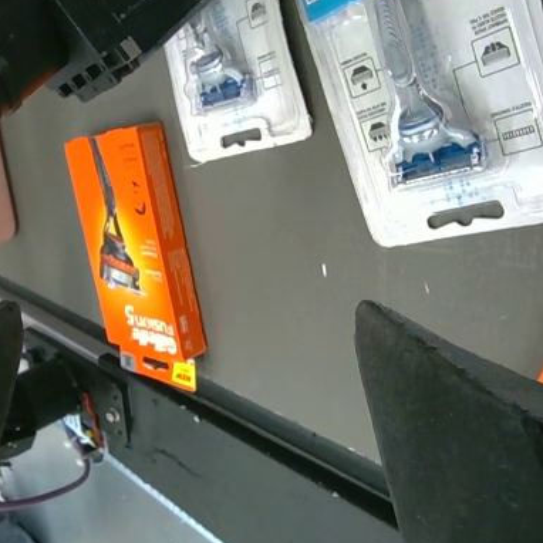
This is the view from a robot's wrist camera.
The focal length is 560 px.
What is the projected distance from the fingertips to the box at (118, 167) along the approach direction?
8.7 in
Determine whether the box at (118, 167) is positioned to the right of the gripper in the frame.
No
